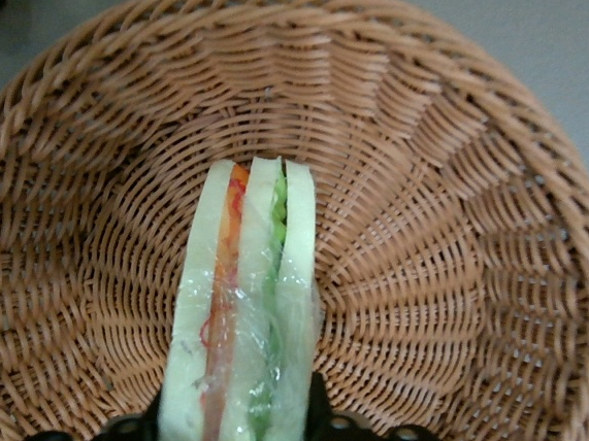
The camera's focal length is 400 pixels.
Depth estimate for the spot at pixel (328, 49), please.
16.5 cm
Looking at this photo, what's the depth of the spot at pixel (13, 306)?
19.4 cm
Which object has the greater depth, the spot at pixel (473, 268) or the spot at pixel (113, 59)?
the spot at pixel (473, 268)
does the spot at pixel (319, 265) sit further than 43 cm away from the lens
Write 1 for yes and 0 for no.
0
